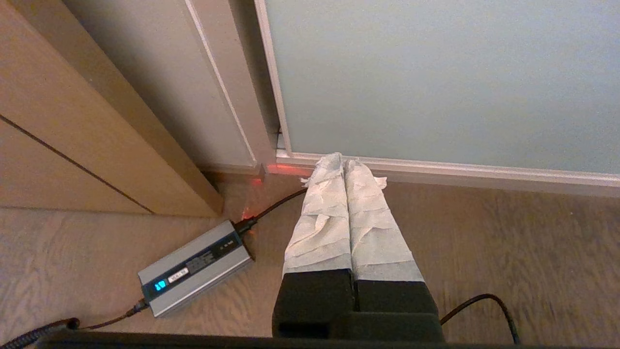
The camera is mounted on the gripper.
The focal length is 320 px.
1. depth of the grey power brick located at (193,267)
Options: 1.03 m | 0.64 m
0.64 m
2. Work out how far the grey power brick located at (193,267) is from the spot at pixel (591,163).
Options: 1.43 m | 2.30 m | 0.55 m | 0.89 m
0.89 m
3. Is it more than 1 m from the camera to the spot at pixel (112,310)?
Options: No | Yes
No
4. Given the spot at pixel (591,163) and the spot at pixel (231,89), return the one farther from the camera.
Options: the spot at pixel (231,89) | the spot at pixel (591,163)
the spot at pixel (591,163)
